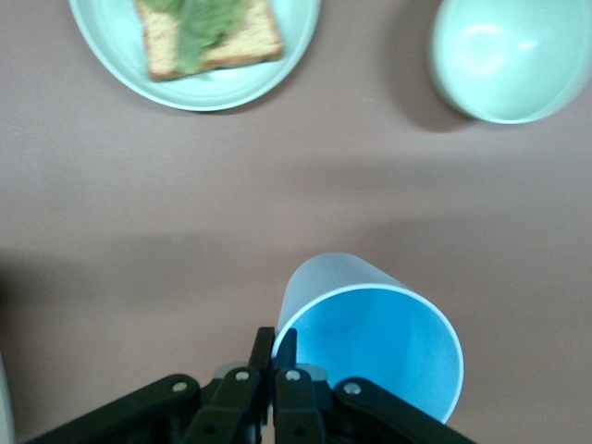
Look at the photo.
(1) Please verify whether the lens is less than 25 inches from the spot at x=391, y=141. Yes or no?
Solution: yes
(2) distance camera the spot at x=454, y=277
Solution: about 390 millimeters
